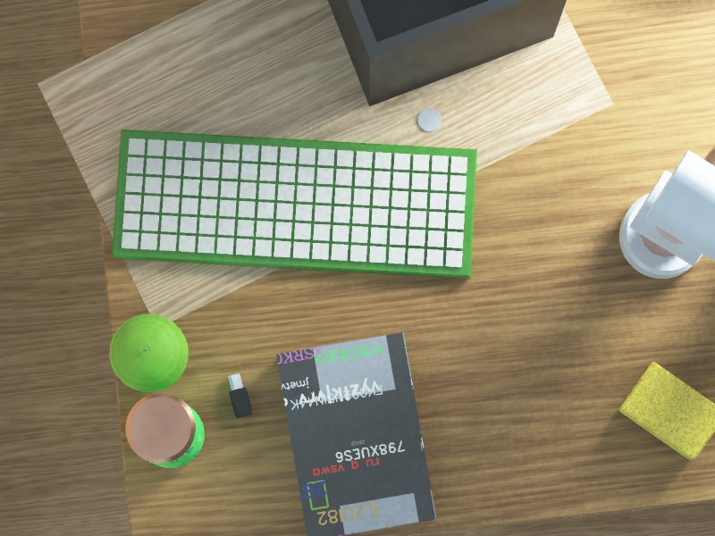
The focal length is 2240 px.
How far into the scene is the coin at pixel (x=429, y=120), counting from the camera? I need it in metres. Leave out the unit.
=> 2.26
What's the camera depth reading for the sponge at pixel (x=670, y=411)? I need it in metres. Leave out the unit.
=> 2.19
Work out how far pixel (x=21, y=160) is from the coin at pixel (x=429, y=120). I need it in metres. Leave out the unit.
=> 0.84
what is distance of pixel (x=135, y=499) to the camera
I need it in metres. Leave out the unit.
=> 2.21
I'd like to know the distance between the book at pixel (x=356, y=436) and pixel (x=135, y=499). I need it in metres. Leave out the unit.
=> 0.23
